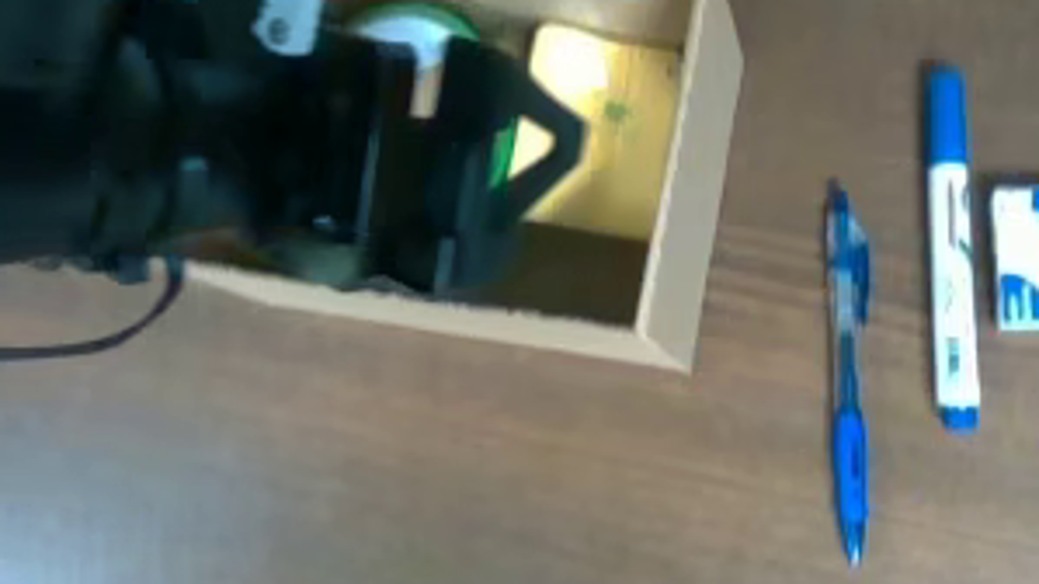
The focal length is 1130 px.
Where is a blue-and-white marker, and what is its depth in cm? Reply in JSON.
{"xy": [943, 85], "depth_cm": 44.7}
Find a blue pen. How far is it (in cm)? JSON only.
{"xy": [842, 234], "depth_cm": 44.9}
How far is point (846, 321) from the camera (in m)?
0.443
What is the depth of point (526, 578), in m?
0.453
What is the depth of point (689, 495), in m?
0.447
